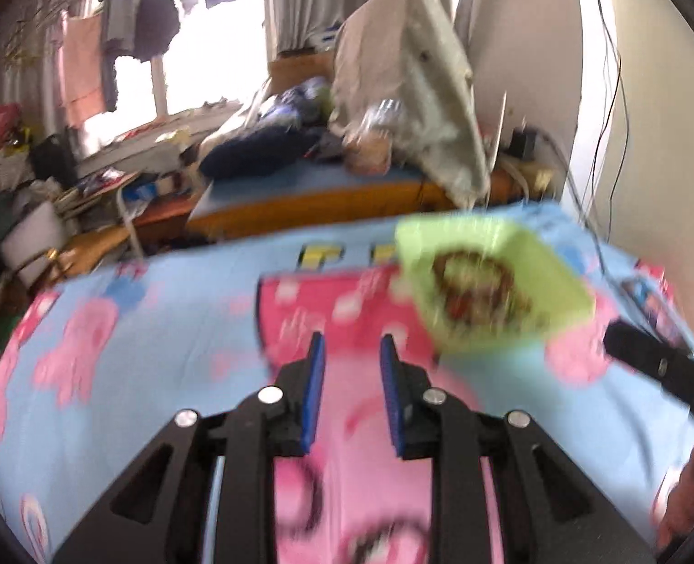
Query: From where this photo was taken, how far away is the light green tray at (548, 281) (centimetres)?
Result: approx. 24.2 cm
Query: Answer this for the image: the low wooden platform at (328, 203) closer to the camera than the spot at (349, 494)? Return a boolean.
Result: false
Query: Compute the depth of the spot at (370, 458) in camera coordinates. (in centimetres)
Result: approx. 15.6 cm
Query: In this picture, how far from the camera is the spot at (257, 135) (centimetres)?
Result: approx. 45.5 cm
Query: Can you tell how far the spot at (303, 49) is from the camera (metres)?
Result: approx. 1.024 m
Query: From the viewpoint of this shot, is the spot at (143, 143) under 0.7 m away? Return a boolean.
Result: false
